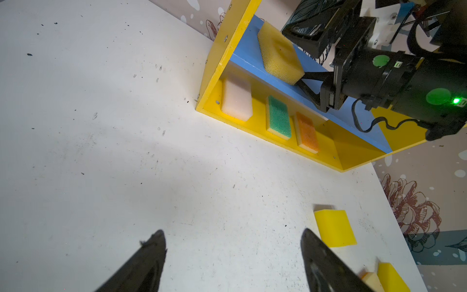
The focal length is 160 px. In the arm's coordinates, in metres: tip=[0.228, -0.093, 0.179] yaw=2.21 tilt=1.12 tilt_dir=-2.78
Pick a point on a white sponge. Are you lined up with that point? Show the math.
White sponge: at (237, 100)
Spot straight below the gripper: (166, 250)
Error right in the picture ≈ 0.092 m
Error up in the picture ≈ 0.273 m
Picture right, in the arm's axes = (cos(yaw), sin(yaw)) = (cos(2.21), sin(2.21)) = (-0.597, 0.803)
Picture up, in the arm's axes = (-sin(yaw), cos(yaw)) = (-0.803, -0.597)
Move = error right * picture right + error up * picture up = 0.092 * (-0.597, 0.803) + 0.273 * (-0.803, -0.597) = (-0.274, -0.089) m
New position = tip + move = (0.228, -0.093) + (-0.274, -0.089) = (-0.046, -0.182) m
Distance to move = sqrt((-0.274)^2 + (-0.089)^2) = 0.288 m
Lined up (within 0.02 m)? 0.288 >= 0.02, so no
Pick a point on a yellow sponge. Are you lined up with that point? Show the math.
Yellow sponge: at (336, 232)
Spot straight below the gripper: (166, 250)
Error right in the picture ≈ 0.343 m
Error up in the picture ≈ 0.032 m
Picture right, in the arm's axes = (cos(yaw), sin(yaw)) = (cos(2.21), sin(2.21)) = (-0.597, 0.803)
Picture up, in the arm's axes = (-sin(yaw), cos(yaw)) = (-0.803, -0.597)
Move = error right * picture right + error up * picture up = 0.343 * (-0.597, 0.803) + 0.032 * (-0.803, -0.597) = (-0.230, 0.256) m
New position = tip + move = (0.228, -0.093) + (-0.230, 0.256) = (-0.002, 0.163) m
Distance to move = sqrt((-0.230)^2 + 0.256^2) = 0.344 m
Lined up (within 0.02 m)? 0.344 >= 0.02, so no
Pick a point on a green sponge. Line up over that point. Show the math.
Green sponge: at (278, 121)
Spot straight below the gripper: (166, 250)
Error right in the picture ≈ 0.221 m
Error up in the picture ≈ 0.273 m
Picture right, in the arm's axes = (cos(yaw), sin(yaw)) = (cos(2.21), sin(2.21)) = (-0.597, 0.803)
Picture up, in the arm's axes = (-sin(yaw), cos(yaw)) = (-0.803, -0.597)
Move = error right * picture right + error up * picture up = 0.221 * (-0.597, 0.803) + 0.273 * (-0.803, -0.597) = (-0.351, 0.014) m
New position = tip + move = (0.228, -0.093) + (-0.351, 0.014) = (-0.123, -0.079) m
Distance to move = sqrt((-0.351)^2 + 0.014^2) = 0.351 m
Already lined up (within 0.02 m)? 0.351 >= 0.02, so no
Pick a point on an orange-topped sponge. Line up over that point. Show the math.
Orange-topped sponge: at (307, 140)
Spot straight below the gripper: (166, 250)
Error right in the picture ≈ 0.326 m
Error up in the picture ≈ 0.250 m
Picture right, in the arm's axes = (cos(yaw), sin(yaw)) = (cos(2.21), sin(2.21)) = (-0.597, 0.803)
Picture up, in the arm's axes = (-sin(yaw), cos(yaw)) = (-0.803, -0.597)
Move = error right * picture right + error up * picture up = 0.326 * (-0.597, 0.803) + 0.250 * (-0.803, -0.597) = (-0.395, 0.113) m
New position = tip + move = (0.228, -0.093) + (-0.395, 0.113) = (-0.167, 0.020) m
Distance to move = sqrt((-0.395)^2 + 0.113^2) = 0.411 m
Already lined up (within 0.02 m)? 0.411 >= 0.02, so no
